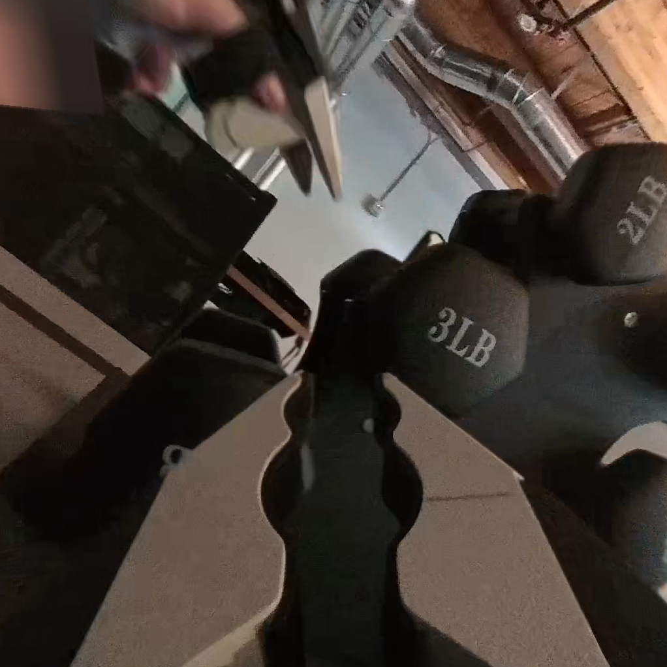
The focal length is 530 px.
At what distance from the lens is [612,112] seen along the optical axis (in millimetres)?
4037

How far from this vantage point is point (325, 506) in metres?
0.216

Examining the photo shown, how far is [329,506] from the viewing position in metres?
0.216

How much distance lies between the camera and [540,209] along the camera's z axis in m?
0.247

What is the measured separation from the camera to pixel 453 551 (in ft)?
0.248

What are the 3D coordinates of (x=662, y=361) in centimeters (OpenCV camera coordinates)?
(15.9, 1.6, 25.2)

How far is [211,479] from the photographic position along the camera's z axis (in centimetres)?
9.3

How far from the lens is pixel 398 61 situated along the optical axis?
442.8 cm

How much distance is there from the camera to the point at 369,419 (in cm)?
21.5

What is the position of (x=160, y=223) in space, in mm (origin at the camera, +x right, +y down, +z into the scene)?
(-320, -190, 1037)

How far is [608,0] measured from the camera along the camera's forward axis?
8.689 feet
